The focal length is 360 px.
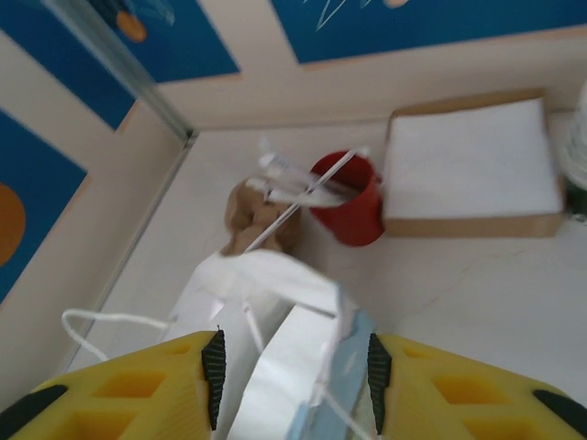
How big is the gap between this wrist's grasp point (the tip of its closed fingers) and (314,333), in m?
0.277

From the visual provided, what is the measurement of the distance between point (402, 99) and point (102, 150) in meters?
0.614

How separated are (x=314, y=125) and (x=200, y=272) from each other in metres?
0.514

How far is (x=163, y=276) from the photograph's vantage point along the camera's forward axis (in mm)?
681

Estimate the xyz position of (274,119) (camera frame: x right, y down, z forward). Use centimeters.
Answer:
(-3.7, -22.0, 79.0)

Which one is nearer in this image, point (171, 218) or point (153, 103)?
point (171, 218)

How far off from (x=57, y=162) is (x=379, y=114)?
0.620m

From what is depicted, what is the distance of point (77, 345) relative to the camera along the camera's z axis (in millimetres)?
695

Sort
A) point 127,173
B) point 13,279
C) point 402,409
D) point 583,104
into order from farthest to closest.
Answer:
point 127,173 → point 13,279 → point 583,104 → point 402,409

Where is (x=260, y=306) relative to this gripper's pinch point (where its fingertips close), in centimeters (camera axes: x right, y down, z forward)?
(-3.4, 5.5, 27.5)

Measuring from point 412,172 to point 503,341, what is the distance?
248 mm

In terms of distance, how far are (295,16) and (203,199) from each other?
0.387 metres

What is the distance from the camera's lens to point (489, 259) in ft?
1.523

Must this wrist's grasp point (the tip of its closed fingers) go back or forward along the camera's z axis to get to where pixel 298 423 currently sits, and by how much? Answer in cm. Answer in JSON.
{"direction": "forward", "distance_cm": 12.2}

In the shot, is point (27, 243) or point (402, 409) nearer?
point (402, 409)

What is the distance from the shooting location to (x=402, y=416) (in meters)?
0.073

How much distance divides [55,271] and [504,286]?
2.526 feet

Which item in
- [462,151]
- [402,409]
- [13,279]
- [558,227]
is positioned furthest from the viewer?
[13,279]

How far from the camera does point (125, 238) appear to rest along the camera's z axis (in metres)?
0.829

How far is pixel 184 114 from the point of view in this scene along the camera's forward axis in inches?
34.92

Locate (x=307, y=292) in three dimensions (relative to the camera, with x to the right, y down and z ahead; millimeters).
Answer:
(15, 66, 327)

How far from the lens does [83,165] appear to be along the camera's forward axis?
72.8 centimetres

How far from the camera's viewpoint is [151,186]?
881mm

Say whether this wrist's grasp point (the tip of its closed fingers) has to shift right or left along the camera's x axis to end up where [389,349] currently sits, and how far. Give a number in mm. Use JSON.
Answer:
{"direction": "right", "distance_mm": 21}

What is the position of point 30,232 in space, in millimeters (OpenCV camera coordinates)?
(-479, 23, 655)

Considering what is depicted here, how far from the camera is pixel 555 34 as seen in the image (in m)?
0.456

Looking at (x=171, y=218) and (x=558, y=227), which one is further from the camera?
(x=171, y=218)
